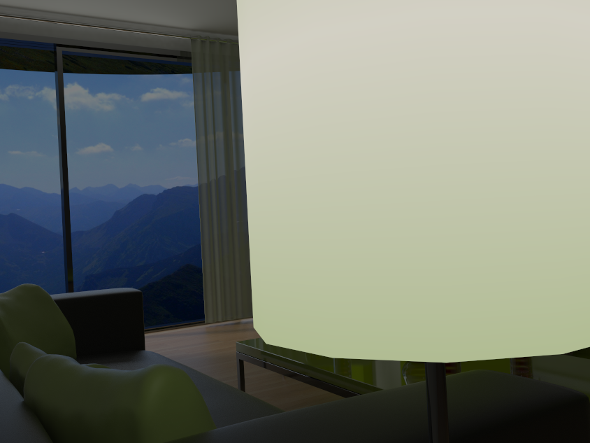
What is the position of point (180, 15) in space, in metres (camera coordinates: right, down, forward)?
(-0.94, -1.69, 5.10)

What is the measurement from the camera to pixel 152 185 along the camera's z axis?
11.4m

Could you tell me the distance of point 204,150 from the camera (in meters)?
5.53

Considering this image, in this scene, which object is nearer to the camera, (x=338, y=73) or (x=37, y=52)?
(x=338, y=73)

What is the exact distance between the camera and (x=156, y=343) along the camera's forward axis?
4.89 m

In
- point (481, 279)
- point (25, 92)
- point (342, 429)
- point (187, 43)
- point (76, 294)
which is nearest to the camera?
point (481, 279)

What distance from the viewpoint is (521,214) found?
353 millimetres

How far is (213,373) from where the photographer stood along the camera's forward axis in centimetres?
383

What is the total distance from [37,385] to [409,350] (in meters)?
0.97

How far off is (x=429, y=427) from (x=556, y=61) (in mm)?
289

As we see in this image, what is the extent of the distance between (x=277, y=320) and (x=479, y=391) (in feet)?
2.34

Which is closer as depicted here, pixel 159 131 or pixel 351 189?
pixel 351 189

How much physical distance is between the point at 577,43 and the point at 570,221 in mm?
107

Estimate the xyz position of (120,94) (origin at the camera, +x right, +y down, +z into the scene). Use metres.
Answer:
(-3.17, -2.31, 11.28)

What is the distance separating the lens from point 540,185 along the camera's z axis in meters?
0.35

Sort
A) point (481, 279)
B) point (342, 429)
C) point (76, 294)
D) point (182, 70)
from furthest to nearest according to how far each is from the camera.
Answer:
1. point (182, 70)
2. point (76, 294)
3. point (342, 429)
4. point (481, 279)

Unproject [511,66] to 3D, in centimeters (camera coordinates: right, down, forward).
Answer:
(12, -9, 35)

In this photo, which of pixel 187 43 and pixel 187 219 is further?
pixel 187 219

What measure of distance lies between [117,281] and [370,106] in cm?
1141

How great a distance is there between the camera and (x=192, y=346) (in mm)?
4677

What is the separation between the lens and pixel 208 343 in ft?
15.6

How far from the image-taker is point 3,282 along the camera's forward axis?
34.3 feet

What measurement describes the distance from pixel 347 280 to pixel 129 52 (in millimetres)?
5418
